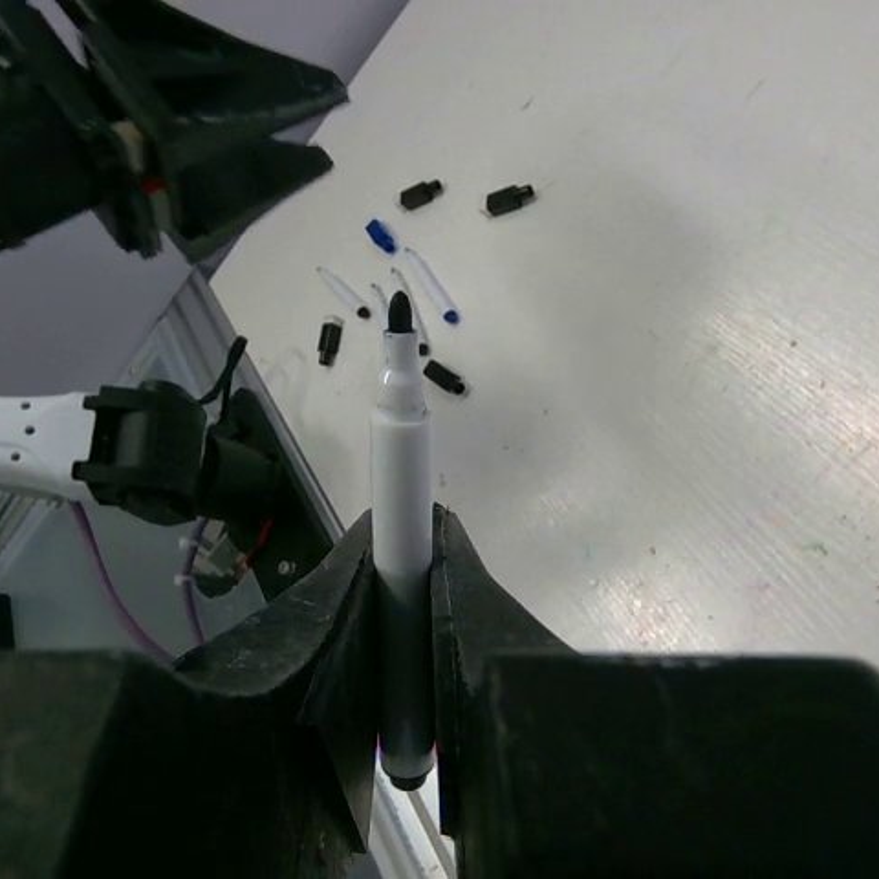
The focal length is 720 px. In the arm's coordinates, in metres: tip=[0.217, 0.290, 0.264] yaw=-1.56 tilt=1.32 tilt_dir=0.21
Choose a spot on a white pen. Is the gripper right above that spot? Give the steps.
White pen: pixel (403, 475)
Spot straight below the gripper: (762, 634)
Error right in the image ≈ 0.027 m (measured parallel to the ground, though from here the point appears left of the landing spot)
Error up in the image ≈ -0.003 m
Image right, in the arm's axes = (cos(yaw), sin(yaw)) = (cos(-1.56), sin(-1.56)) = (0.011, -1.000)
Image up, in the arm's axes = (-sin(yaw), cos(yaw)) = (1.000, 0.011)
Move = error right × image right + error up × image up = 0.027 × (0.011, -1.000) + (-0.003) × (1.000, 0.011) = (-0.003, -0.027) m
Target = tip + move = (0.217, 0.290) + (-0.003, -0.027) = (0.214, 0.263) m
Distance to move = √((-0.003)² + (-0.027)²) = 0.027 m
Lined up (within 0.02 m)? 0.027 ≥ 0.02, so no
